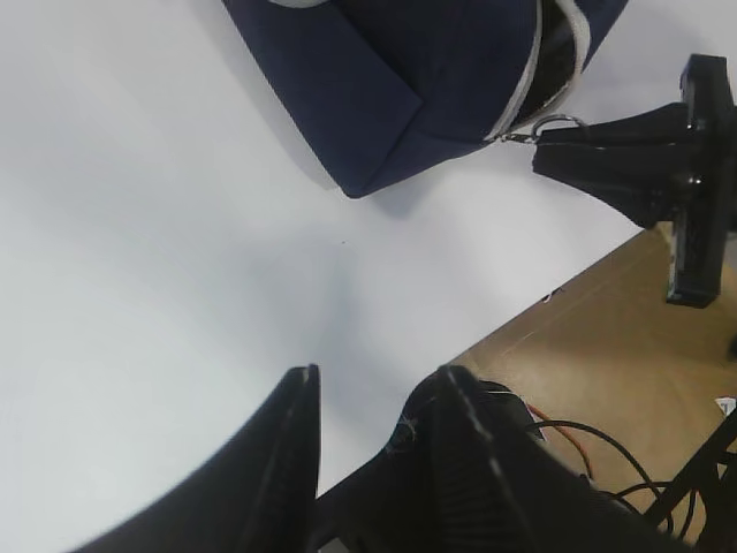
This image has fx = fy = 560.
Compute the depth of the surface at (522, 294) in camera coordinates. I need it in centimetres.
Estimated at 46.0 cm.
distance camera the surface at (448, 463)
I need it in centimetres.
It's roughly 10.4 cm from the lens.
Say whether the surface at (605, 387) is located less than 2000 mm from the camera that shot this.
Yep.
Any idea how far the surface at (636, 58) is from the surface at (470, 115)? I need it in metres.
It comes to 0.299 m.
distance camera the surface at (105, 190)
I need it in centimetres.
The surface at (105, 190) sits about 39.9 cm away.
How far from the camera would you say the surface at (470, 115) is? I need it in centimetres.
31.9 cm, roughly.
